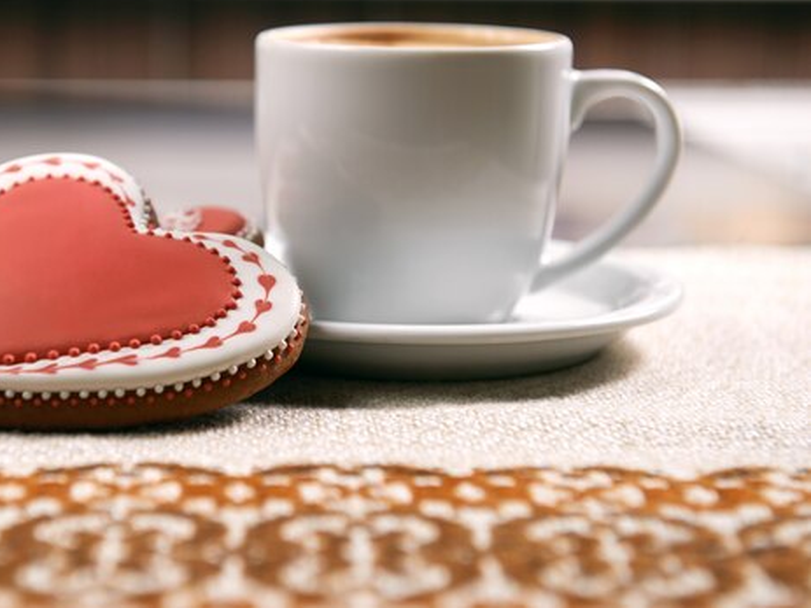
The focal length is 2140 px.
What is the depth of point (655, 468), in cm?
44.1
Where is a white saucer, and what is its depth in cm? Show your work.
Position in the image: (508, 342)
Edge pixels: (305, 363), (680, 296)
Size in the image = √((680 - 305)² + (363 - 296)²) = 381 px
Physical size ≈ 9.0 cm
Distance = focal length · physical size / size in the image = 2140 · 9.0 / 381 = 50.6 cm
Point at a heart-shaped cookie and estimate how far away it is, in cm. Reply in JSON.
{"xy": [81, 305], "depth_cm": 46.7}
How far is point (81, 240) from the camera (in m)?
0.481
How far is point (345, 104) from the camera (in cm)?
50.8
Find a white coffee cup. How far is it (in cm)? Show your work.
Position in the image: (428, 163)
Edge pixels: (263, 167), (677, 160)
Size in the image = √((677 - 263)² + (167 - 160)²) = 414 px
Physical size ≈ 9.9 cm
Distance = focal length · physical size / size in the image = 2140 · 9.9 / 414 = 51.2 cm
